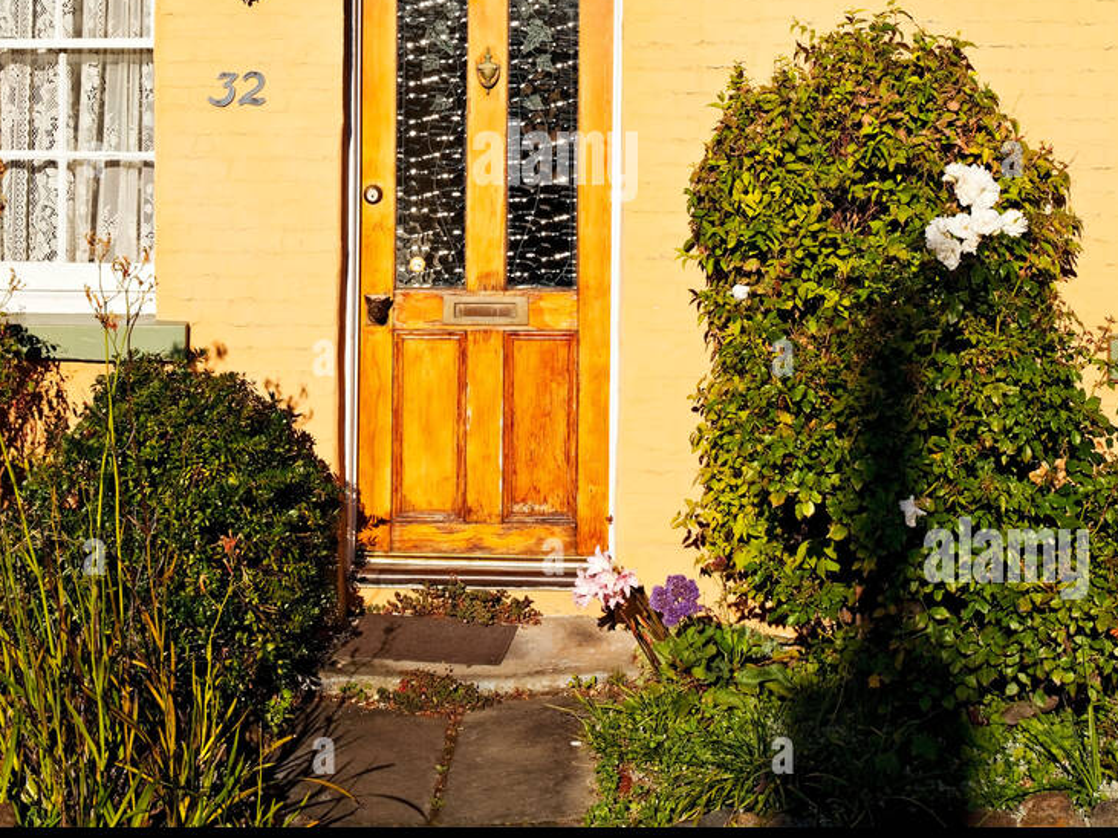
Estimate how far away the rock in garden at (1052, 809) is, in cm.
450.8
